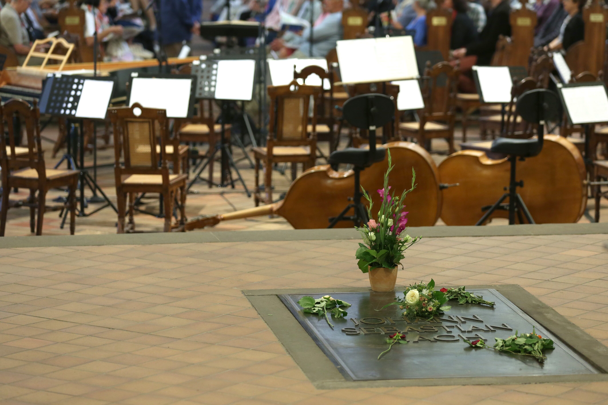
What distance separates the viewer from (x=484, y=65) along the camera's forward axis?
22125 millimetres

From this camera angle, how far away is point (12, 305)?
7187 millimetres

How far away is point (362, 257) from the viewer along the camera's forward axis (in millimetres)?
7250

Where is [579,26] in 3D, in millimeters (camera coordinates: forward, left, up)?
(21844, -3657, 2344)

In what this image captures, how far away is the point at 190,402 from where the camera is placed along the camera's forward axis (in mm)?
5258

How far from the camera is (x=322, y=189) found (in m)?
11.7

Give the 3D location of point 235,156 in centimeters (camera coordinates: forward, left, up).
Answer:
(2025, 84, 56)

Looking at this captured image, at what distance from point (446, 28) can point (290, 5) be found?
2455mm

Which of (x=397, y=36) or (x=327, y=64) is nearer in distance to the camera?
(x=397, y=36)

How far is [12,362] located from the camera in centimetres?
592

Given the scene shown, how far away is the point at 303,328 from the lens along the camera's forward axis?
657 cm

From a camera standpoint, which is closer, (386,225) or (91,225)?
(386,225)

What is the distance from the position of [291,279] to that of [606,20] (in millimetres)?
14834

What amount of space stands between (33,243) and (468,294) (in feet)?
9.63

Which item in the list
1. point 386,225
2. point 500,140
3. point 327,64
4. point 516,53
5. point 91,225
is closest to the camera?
point 386,225

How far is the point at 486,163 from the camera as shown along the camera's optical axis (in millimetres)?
12180

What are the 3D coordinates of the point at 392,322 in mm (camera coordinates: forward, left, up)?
(6645, -359, -487)

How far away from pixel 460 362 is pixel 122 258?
3174mm

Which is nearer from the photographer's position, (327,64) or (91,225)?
(91,225)

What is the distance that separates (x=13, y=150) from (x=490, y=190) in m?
3.53

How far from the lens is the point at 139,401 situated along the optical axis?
5273 millimetres

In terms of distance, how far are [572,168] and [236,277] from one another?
4491 millimetres

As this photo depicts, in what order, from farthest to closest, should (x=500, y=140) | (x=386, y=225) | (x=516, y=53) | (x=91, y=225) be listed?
(x=516, y=53)
(x=91, y=225)
(x=500, y=140)
(x=386, y=225)
